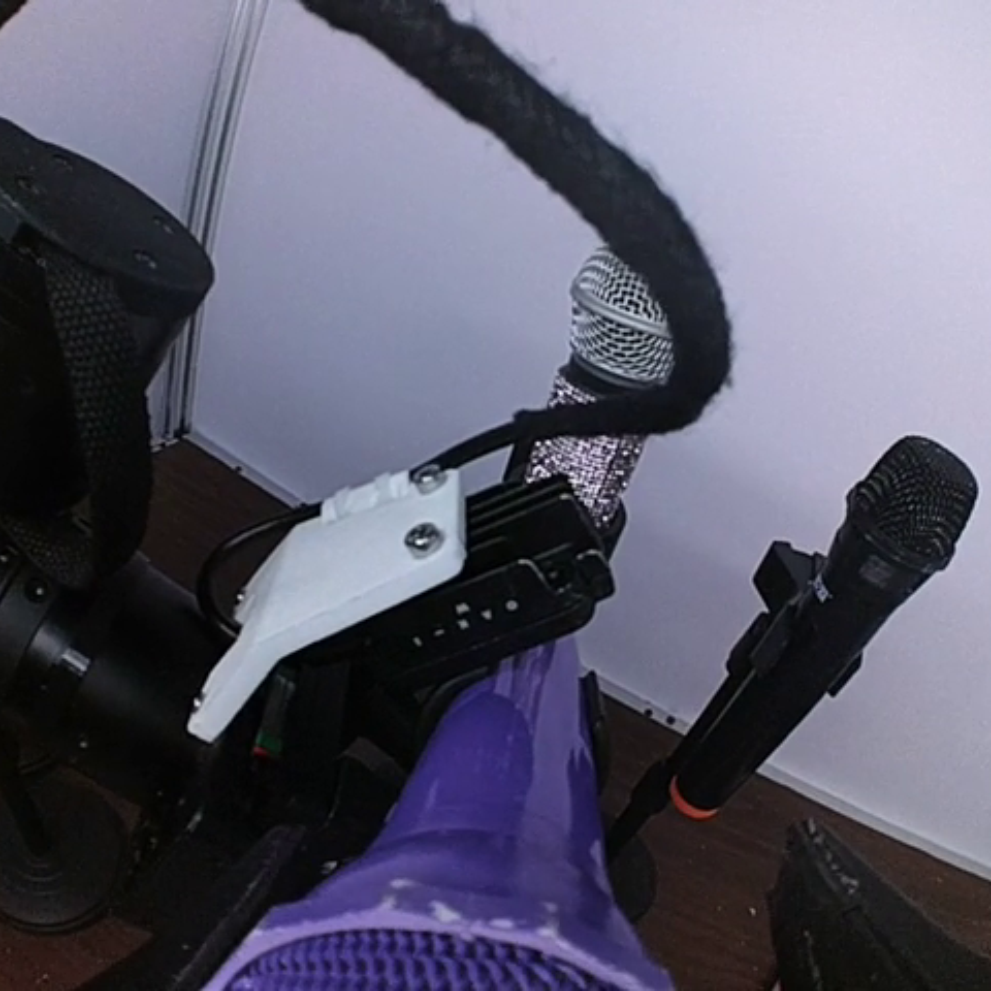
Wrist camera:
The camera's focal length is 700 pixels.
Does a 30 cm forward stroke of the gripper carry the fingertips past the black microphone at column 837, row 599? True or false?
true
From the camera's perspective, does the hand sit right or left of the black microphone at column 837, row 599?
left
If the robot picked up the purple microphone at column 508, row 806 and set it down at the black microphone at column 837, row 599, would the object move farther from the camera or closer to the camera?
farther
